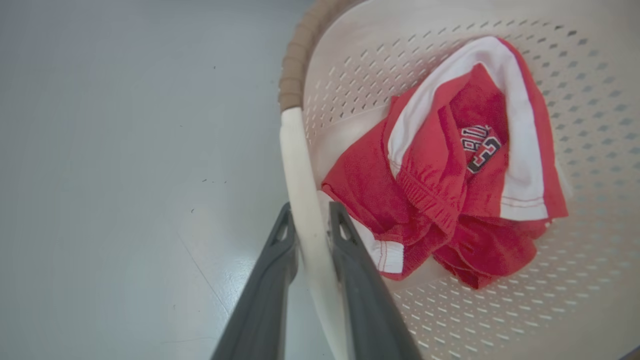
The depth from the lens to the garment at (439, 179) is 18cm.
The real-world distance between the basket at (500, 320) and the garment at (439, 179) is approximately 12cm.
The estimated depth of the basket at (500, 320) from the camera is 18cm.
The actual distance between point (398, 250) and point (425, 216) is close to 3cm.
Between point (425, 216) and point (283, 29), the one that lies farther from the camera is point (283, 29).
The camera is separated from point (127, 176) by 24cm.
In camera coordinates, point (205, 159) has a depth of 25cm.
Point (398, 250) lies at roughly 19cm from the camera.
